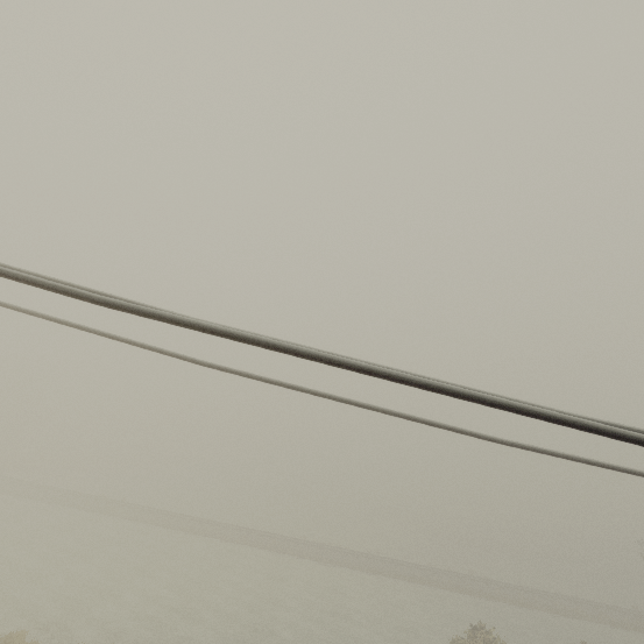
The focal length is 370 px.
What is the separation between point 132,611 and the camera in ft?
71.4

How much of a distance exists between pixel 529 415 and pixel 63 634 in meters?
26.2

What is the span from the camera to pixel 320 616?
26.5 meters

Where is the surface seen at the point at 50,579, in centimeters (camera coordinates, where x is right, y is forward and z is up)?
(-1810, 2375, -1722)

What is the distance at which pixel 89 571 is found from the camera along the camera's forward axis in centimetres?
2633

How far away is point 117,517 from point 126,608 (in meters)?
21.8

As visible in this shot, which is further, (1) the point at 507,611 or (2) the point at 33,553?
(1) the point at 507,611

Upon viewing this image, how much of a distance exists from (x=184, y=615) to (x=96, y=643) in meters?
6.04

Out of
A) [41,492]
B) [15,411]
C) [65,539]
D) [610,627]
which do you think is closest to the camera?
[65,539]

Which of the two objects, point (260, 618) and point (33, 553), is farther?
point (33, 553)

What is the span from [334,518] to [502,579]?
32.0 metres

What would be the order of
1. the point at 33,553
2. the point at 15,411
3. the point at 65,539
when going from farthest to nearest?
the point at 15,411, the point at 65,539, the point at 33,553

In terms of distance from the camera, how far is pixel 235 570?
1295 inches

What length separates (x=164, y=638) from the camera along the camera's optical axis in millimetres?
19547

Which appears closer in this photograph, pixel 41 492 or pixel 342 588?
pixel 342 588
